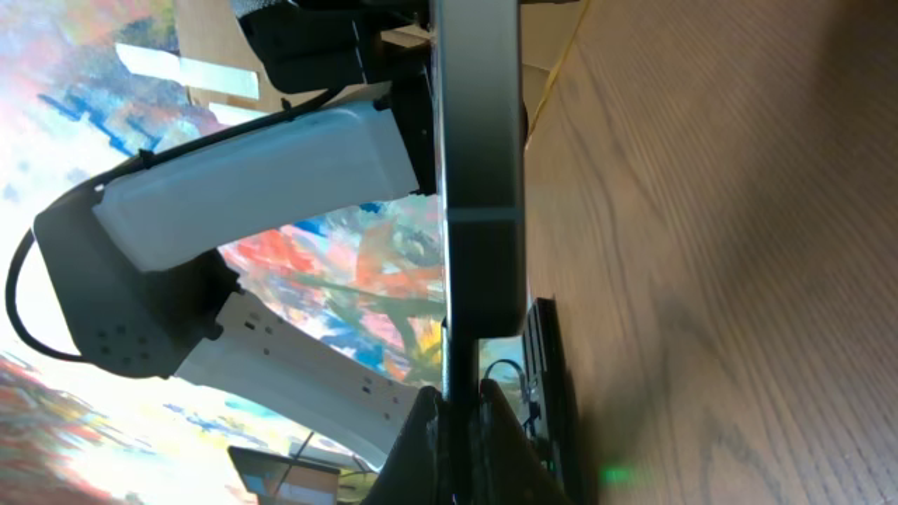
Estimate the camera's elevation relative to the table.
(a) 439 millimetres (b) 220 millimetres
b
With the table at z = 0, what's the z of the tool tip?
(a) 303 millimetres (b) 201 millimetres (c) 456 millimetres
b
